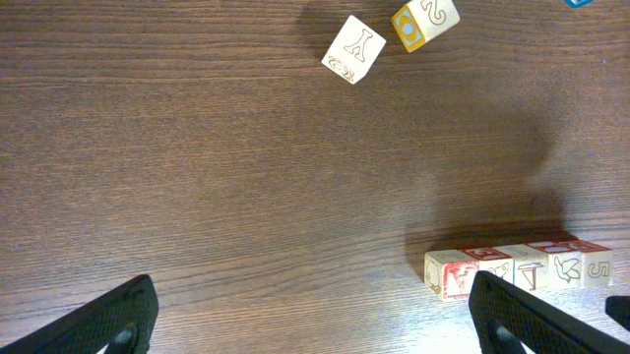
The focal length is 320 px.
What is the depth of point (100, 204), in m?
0.232
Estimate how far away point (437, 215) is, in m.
0.269
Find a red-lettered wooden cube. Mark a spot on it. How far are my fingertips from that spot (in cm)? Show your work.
Where the fingertips would meet: pixel (313, 290), depth ~ 9.5 cm
Red-lettered wooden cube: pixel (598, 259), depth ~ 25.9 cm
Forward = object depth - fingertip depth = 25.9 - 9.5 = 16.4 cm
Right of the fingertips ~ 23.1 cm
Down from the fingertips ~ 3.3 cm
Straight-line distance = sqrt(forward**2 + right**2 + down**2) = sqrt(16.4**2 + 23.1**2 + 3.3**2) = 28.5 cm
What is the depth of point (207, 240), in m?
0.244
